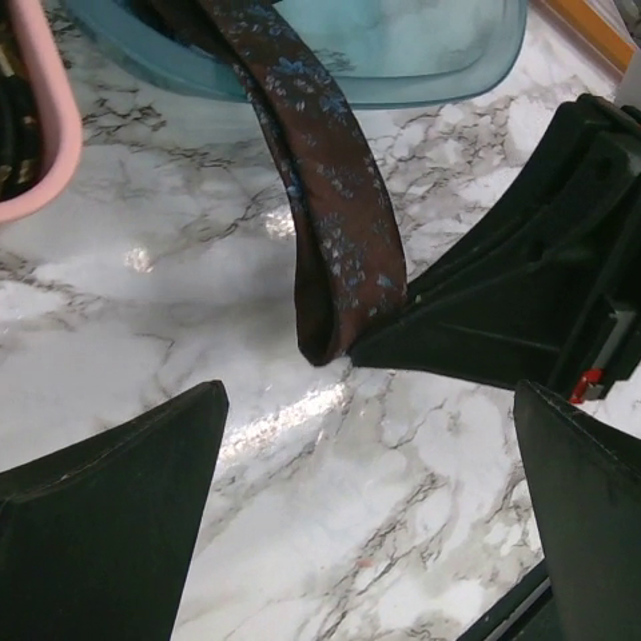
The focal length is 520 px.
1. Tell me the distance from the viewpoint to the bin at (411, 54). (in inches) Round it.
around 13 inches
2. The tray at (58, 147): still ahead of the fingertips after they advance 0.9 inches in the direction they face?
yep
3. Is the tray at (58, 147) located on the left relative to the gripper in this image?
yep
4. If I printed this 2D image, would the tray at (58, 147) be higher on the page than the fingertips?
yep
